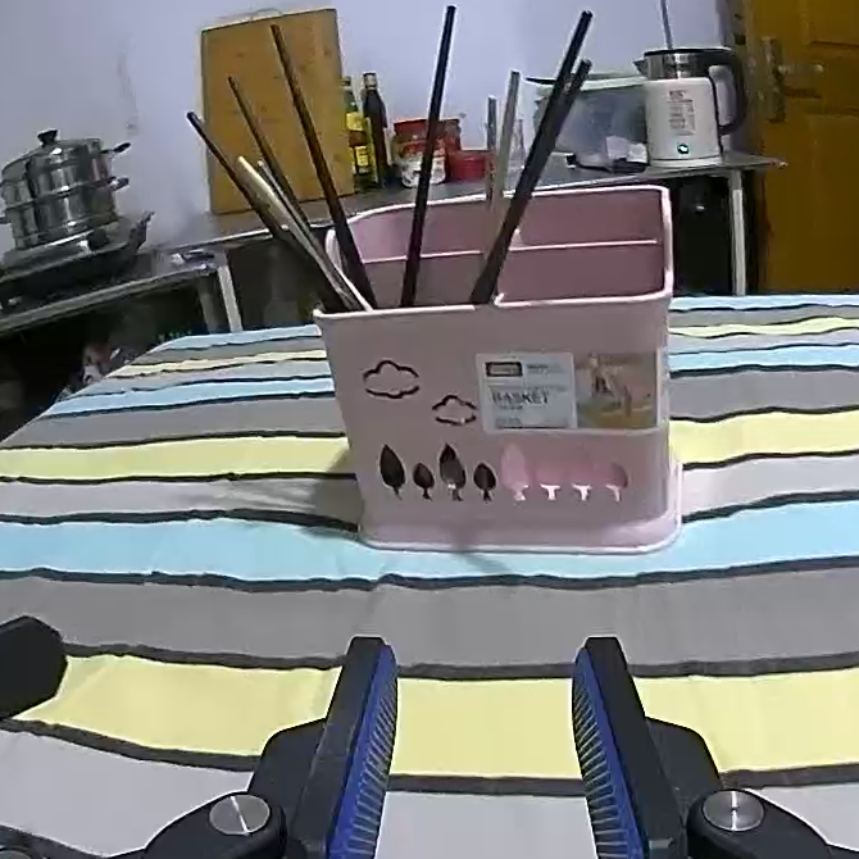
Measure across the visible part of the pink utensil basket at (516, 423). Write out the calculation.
Actual span ≈ 13.7 cm
Edges: (334, 377), (666, 366)
Span in the image = √((666 − 334)² + (377 − 366)²) = 332 px
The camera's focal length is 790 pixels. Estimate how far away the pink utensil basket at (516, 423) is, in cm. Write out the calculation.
Distance = focal length × actual span ÷ span in the image = 790 × 13.7 ÷ 332 = 32.6 cm
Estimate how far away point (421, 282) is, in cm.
34.6
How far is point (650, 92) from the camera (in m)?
1.390
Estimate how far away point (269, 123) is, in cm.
157.9
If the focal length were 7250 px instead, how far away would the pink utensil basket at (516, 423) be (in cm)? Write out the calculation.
Distance = focal length × actual span ÷ span in the image = 7250 × 13.7 ÷ 332 = 299.2 cm
